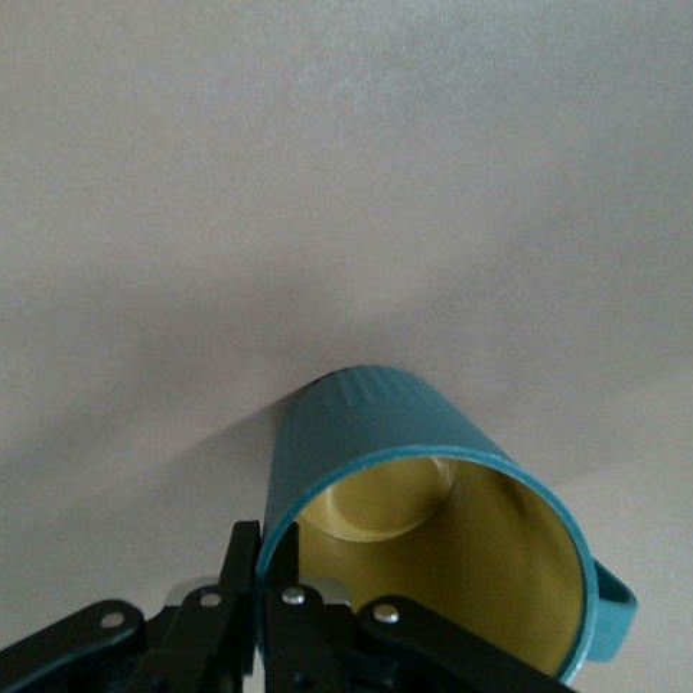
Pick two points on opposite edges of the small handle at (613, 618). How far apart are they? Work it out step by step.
Real size: about 2.4 cm
Edge pixels: (610, 659), (616, 578)
Apparent size = sqrt((616 - 610)^2 + (659 - 578)^2) = 81 px
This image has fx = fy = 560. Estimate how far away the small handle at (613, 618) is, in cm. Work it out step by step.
Depth = focal length * real size / apparent size = 560 * 2.4 / 81 = 16.6 cm
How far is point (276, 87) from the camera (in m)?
0.179
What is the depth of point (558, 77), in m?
0.182
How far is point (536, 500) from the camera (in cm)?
14.5
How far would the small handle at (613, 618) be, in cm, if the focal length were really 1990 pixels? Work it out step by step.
Depth = focal length * real size / apparent size = 1990 * 2.4 / 81 = 59.0 cm
